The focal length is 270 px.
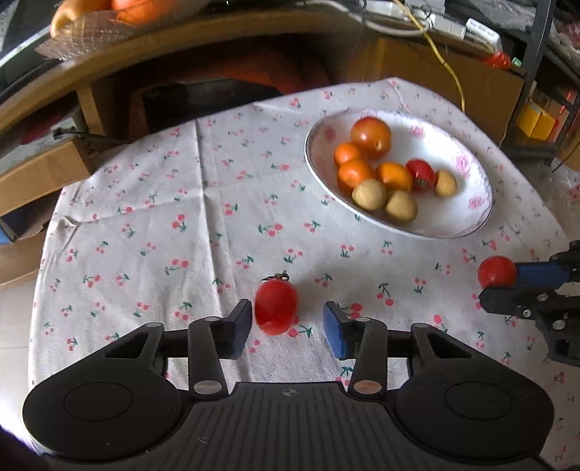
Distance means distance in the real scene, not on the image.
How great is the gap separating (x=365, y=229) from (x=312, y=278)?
62 mm

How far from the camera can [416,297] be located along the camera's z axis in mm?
172

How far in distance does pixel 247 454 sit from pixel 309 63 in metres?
0.55

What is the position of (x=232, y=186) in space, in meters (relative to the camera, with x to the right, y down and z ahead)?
(-0.049, -0.051, 0.230)

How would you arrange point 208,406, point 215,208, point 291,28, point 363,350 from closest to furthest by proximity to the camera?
1. point 208,406
2. point 363,350
3. point 215,208
4. point 291,28

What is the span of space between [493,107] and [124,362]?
0.67m

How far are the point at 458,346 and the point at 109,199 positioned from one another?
28.8 cm

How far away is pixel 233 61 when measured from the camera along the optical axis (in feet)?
1.03

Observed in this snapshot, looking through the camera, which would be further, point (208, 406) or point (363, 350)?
point (363, 350)

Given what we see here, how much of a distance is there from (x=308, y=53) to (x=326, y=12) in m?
0.24

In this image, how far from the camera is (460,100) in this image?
36.4cm

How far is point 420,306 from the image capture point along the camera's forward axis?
0.552 feet

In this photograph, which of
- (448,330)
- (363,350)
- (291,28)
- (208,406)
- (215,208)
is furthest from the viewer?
(291,28)

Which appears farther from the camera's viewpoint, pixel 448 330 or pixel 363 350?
pixel 448 330

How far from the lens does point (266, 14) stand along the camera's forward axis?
0.21 meters

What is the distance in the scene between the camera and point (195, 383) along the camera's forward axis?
62 mm

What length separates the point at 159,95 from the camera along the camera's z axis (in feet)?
0.97

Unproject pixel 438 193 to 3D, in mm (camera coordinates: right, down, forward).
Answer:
(133, -45, 213)

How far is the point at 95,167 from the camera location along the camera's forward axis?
0.831ft

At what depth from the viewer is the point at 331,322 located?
0.394 feet

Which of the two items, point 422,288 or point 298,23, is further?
point 298,23

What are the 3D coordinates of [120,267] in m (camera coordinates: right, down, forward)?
(-0.131, 0.018, 0.181)

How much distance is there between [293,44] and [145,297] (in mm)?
468
